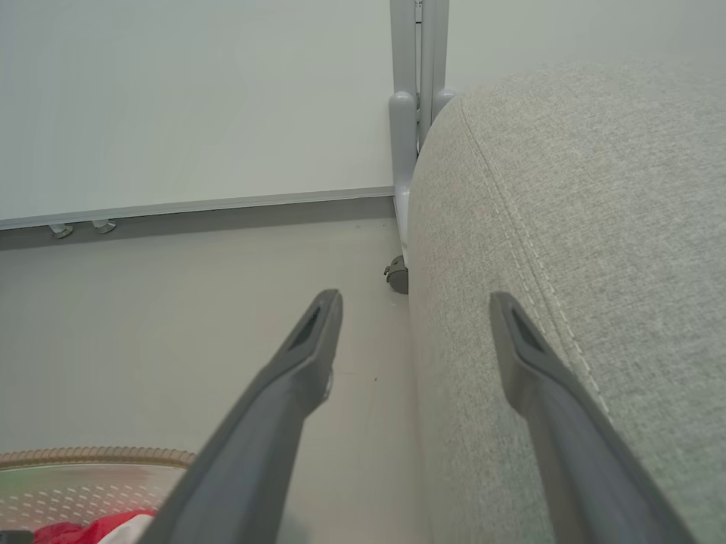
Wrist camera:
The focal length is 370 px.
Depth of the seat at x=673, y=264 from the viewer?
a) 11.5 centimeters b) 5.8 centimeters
a) 11.5 centimeters

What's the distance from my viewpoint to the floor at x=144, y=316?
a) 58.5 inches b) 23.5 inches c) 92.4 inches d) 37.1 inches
b) 23.5 inches

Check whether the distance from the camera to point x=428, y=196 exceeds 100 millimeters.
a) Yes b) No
a) Yes

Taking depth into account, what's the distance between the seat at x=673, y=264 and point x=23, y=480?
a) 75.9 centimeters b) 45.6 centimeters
b) 45.6 centimeters

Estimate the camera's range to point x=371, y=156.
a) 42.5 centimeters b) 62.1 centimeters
b) 62.1 centimeters

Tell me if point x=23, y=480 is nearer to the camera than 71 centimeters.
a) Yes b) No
a) Yes

